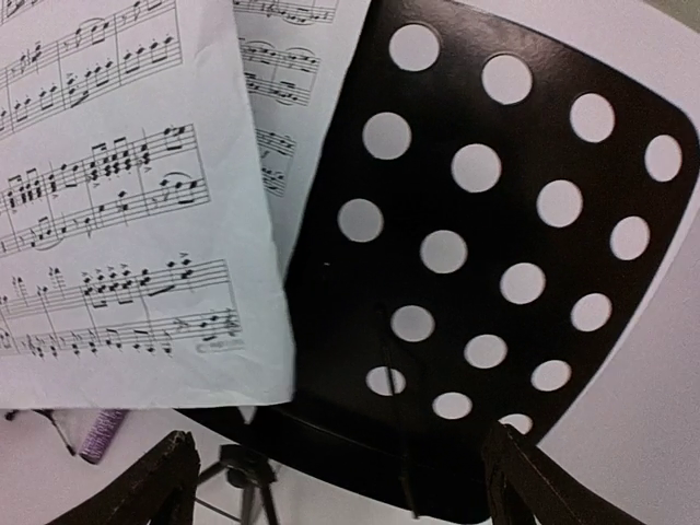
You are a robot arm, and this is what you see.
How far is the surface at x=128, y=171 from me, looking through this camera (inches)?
About 3.8 inches.
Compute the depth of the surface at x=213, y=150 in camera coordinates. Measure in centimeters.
Looks like 9.6 centimeters.
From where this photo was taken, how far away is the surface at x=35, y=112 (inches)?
It's roughly 3.4 inches from the lens.
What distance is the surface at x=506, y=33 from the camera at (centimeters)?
13.0 centimeters, roughly.
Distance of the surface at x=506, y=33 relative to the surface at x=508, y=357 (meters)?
0.159 meters
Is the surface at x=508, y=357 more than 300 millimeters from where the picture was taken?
no
